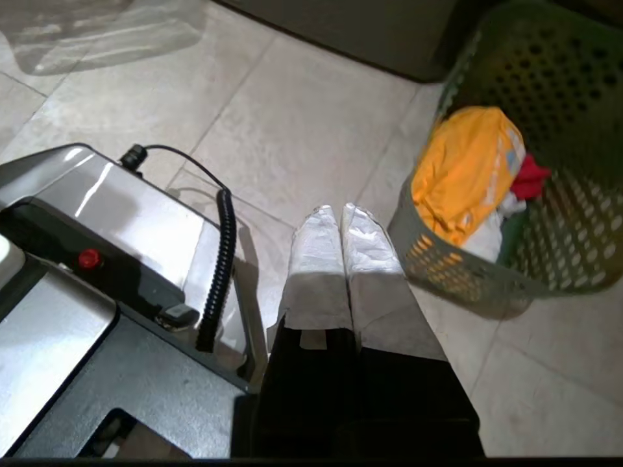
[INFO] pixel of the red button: (89, 259)
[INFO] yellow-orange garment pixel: (464, 171)
